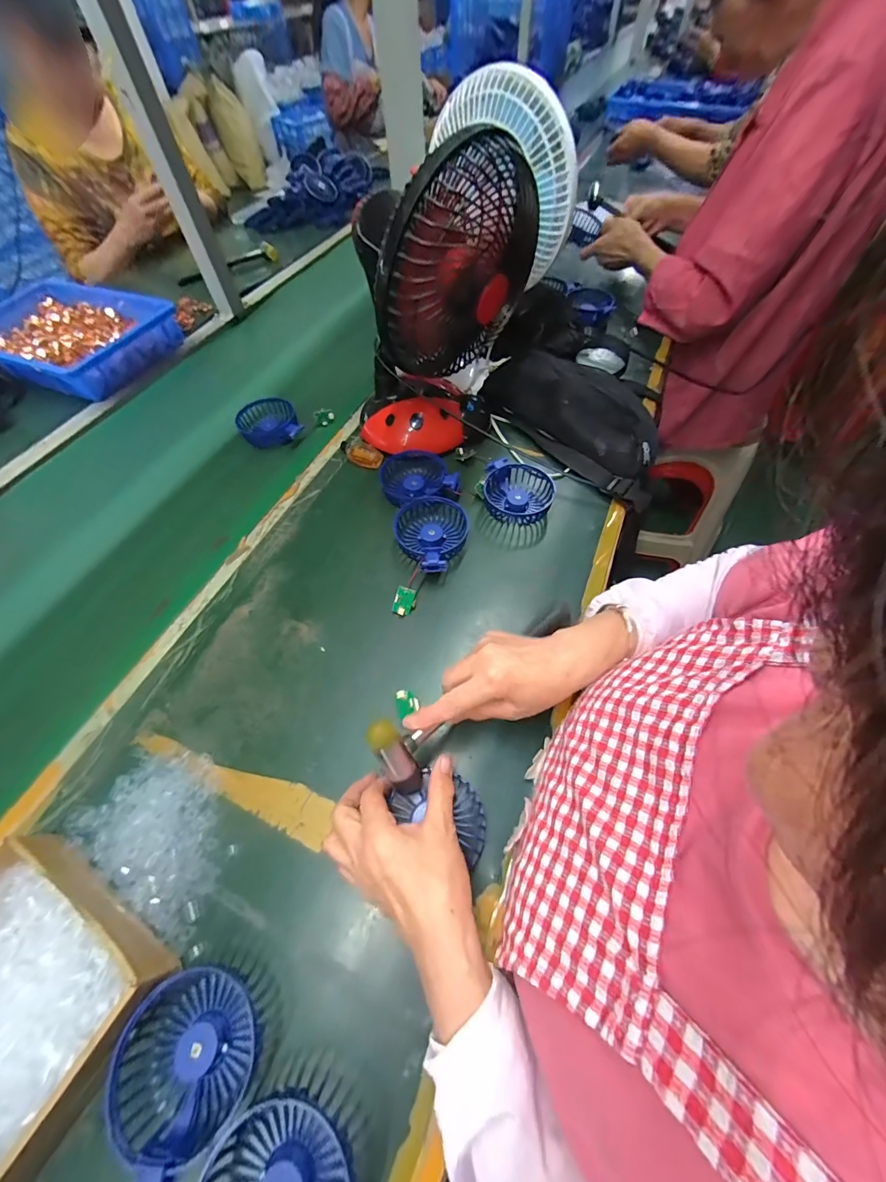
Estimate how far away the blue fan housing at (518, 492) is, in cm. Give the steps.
Edge pixels: (481, 491), (555, 491)
Physical size: about 9.9 cm
Size in pixels = 555 - 481 = 74 px
Focal length: about 410 px
Distance from the camera = focal length * physical size / size in pixels = 410 * 9.9 / 74 = 54.9 cm
